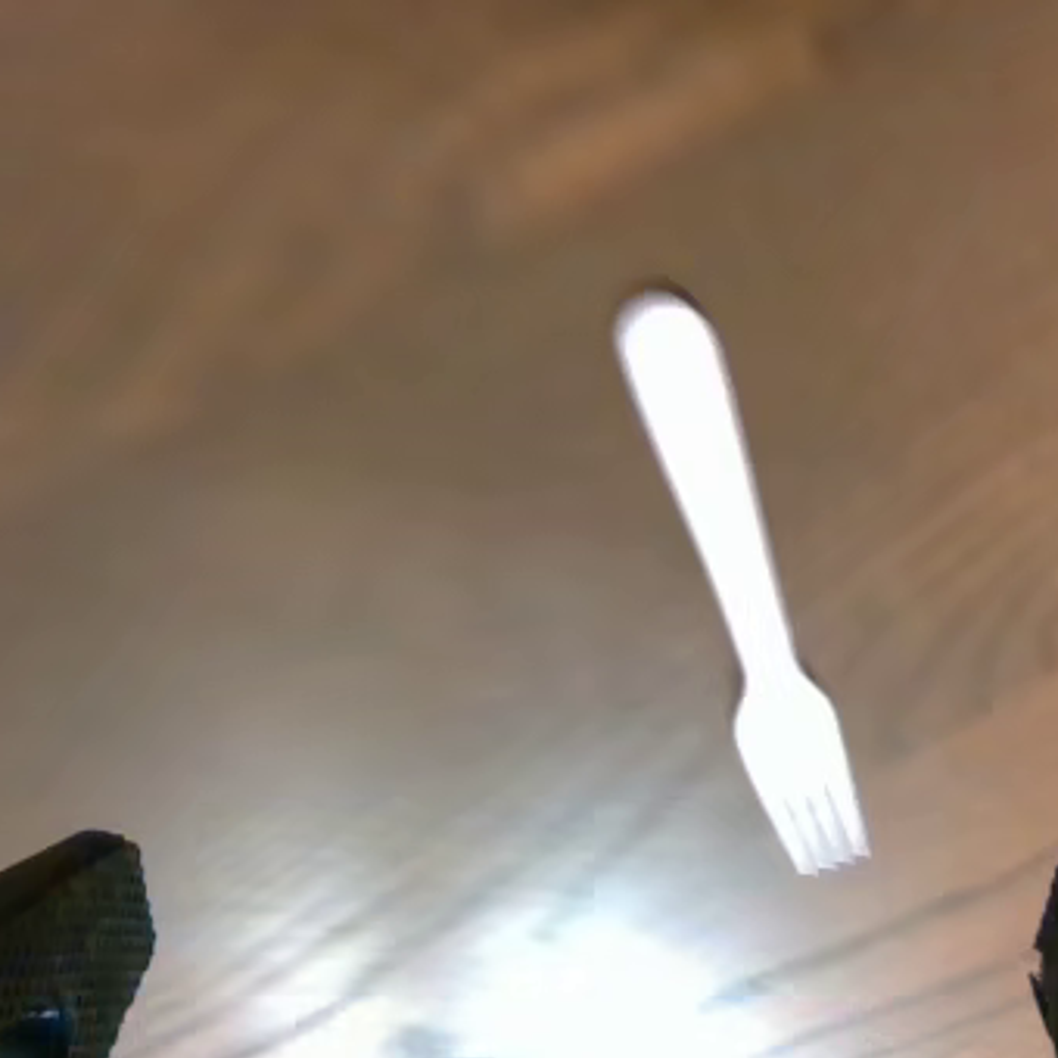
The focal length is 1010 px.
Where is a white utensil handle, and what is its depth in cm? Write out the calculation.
Position in the image: (673, 362)
Endpoints: (650, 293), (777, 674)
Span in pixels = √((777 - 650)² + (674 - 293)²) = 402 px
True span ≈ 11.0 cm
Distance = focal length · true span / span in pixels = 1010 · 11.0 / 402 = 27.6 cm
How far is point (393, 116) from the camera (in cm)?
25.0
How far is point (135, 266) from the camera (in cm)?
25.0
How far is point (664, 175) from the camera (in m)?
0.258
